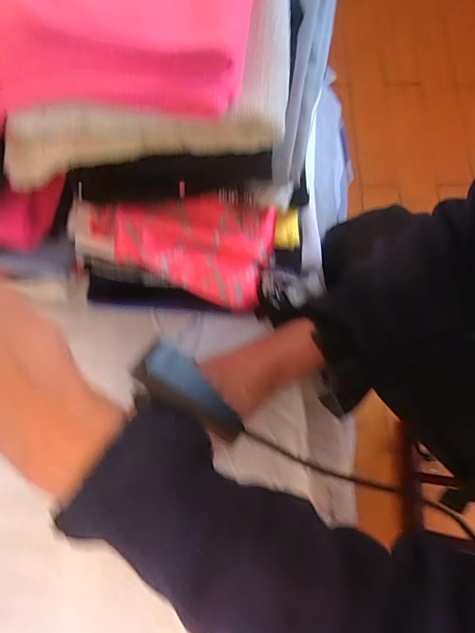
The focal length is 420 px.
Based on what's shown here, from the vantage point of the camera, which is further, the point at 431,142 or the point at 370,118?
the point at 431,142

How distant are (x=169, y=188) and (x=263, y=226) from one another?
7.9 centimetres

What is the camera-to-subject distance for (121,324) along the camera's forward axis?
16.29 inches

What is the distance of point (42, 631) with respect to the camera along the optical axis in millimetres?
341

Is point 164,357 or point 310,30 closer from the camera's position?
point 164,357

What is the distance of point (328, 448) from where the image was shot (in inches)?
16.25

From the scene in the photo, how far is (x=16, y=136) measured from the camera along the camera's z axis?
0.919 ft

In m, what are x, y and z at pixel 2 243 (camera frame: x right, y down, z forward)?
(-0.191, -0.060, 0.344)

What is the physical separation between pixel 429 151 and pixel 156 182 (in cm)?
126.9

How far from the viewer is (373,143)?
1183 mm

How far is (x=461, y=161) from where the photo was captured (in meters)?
1.371

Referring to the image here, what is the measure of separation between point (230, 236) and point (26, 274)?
0.632ft

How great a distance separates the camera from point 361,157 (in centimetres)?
119.6

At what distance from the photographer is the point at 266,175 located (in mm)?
297

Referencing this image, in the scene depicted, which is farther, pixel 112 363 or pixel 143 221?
pixel 112 363

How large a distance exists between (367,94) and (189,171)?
3.083 feet

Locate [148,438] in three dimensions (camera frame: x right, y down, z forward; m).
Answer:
(-0.042, 0.058, 0.203)

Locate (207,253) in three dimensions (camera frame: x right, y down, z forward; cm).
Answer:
(-2.3, -4.8, 32.7)

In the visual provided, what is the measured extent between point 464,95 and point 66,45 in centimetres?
134.5

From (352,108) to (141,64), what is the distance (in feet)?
3.169

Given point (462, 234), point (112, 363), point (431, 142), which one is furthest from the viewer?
point (431, 142)

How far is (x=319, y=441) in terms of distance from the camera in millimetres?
412

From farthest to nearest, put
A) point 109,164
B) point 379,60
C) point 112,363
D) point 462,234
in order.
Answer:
point 379,60
point 112,363
point 462,234
point 109,164
